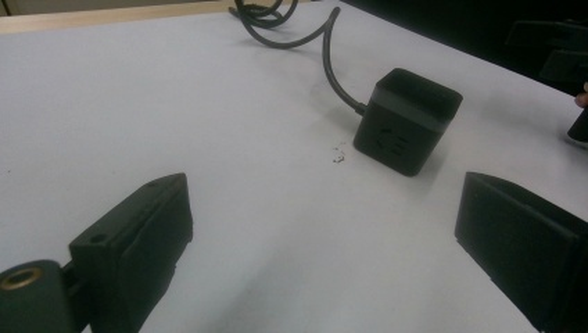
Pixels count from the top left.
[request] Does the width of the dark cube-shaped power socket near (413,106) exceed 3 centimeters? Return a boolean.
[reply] True
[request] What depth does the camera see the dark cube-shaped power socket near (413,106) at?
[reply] Roughly 21.0 centimeters
